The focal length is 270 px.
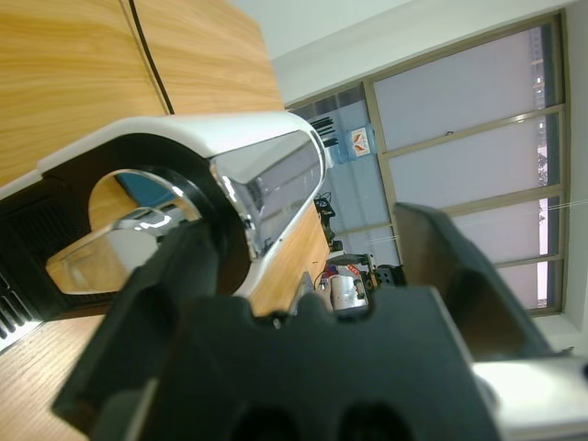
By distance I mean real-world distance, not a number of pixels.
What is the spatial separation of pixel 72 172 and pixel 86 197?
0.54 inches

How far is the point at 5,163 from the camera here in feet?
0.678

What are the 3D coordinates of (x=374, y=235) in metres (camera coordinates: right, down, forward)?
(0.740, -0.025, 2.714)

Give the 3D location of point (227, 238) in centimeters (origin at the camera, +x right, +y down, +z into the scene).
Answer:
(-3.4, 0.0, 12.6)

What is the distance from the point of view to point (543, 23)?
5.956 feet

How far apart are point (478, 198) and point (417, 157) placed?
25.89 inches

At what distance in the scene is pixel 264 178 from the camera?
0.138m

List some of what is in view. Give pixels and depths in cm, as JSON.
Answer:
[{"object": "chrome lever", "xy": [237, 199], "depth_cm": 11.3}]

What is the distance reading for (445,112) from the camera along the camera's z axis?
2.166 meters

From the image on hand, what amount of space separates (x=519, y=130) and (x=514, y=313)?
9.117 feet

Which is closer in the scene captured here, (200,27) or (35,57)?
(35,57)

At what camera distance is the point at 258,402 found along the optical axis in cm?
4.2

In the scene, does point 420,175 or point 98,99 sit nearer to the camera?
point 98,99

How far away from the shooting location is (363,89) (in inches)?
86.80

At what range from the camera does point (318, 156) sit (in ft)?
0.814

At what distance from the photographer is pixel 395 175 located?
7.993 ft

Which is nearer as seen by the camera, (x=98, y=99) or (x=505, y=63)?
(x=98, y=99)

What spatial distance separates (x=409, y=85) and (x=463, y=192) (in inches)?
39.94
